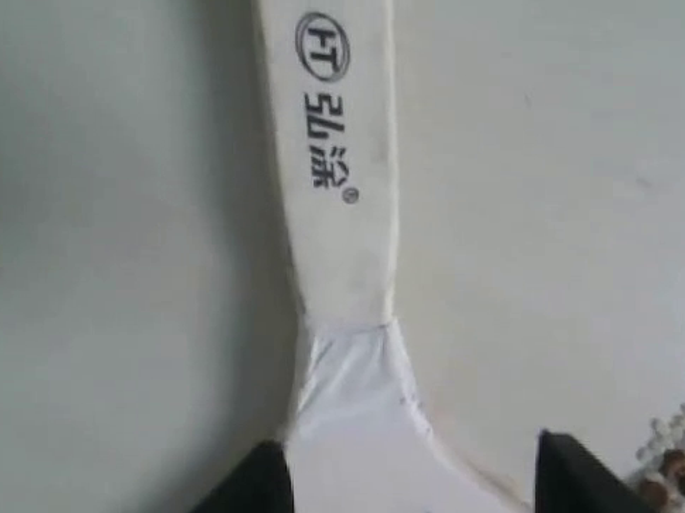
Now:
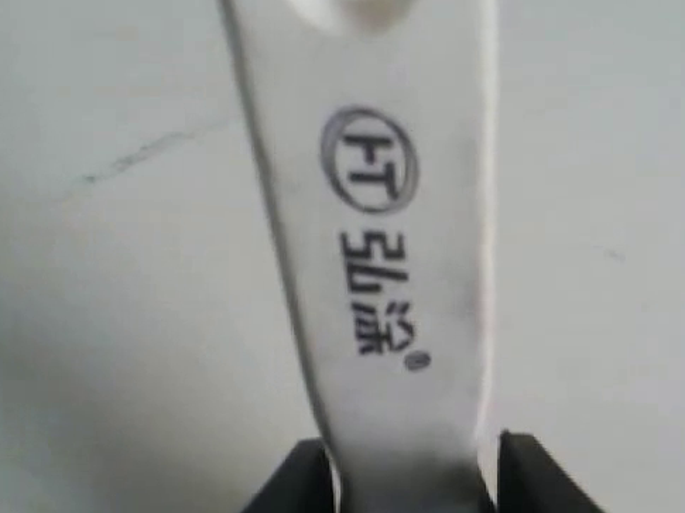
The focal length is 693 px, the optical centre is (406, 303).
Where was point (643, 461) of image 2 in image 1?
[599, 392]
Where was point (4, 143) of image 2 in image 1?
out of view
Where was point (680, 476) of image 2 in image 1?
[626, 415]
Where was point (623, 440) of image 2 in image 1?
[589, 367]
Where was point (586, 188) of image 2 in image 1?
[645, 108]
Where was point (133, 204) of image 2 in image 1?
out of view
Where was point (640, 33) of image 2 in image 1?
out of view
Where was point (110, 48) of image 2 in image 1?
out of view
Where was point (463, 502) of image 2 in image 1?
on the gripper
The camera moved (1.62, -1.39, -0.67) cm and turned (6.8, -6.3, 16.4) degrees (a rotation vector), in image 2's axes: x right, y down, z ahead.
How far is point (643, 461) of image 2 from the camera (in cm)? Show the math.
Same point in image 1: (599, 392)
Lens distortion: small
Without the rotation = (599, 392) rotated by (-6.8, 6.3, -16.4) degrees = (718, 408)
Disparity in x = 718 - 643 = 75 px
Pixels from centre = 718 - 406 = 312 px
Depth = (focal length × move right - pixels from centre × move ahead) / disparity = (693 × 1.62 - 312 × (-0.67)) / 75 = (1122.66 - (-209.04)) / 75 = 1331.7 / 75 = 17.8 cm
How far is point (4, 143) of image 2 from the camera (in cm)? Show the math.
Same point in image 1: out of view, so can't triangulate
Depth by eye ≈ 14.4 cm
